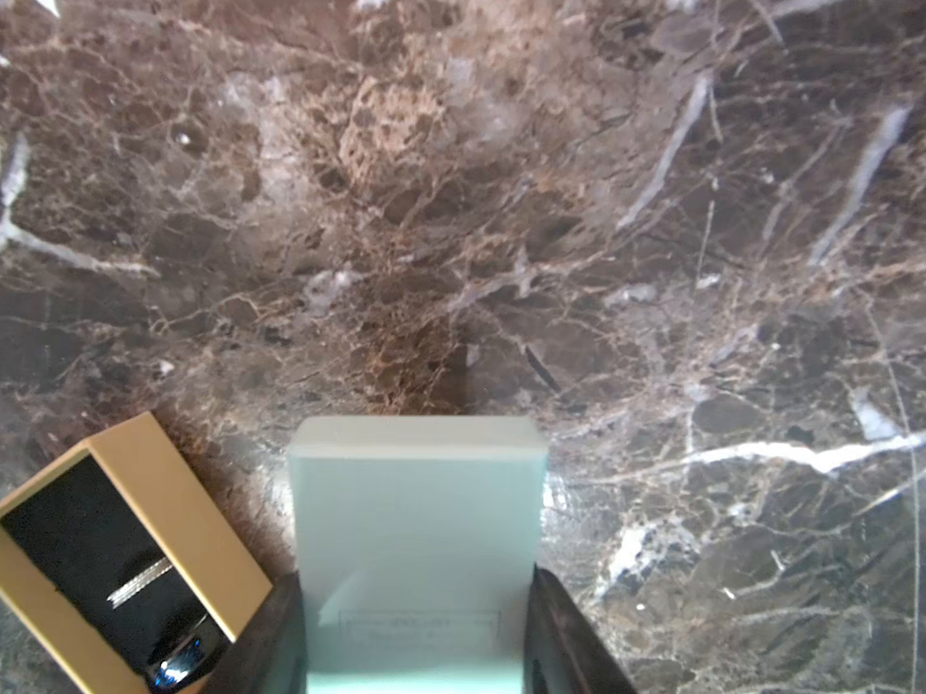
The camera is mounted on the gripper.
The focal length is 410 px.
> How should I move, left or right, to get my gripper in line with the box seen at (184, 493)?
left
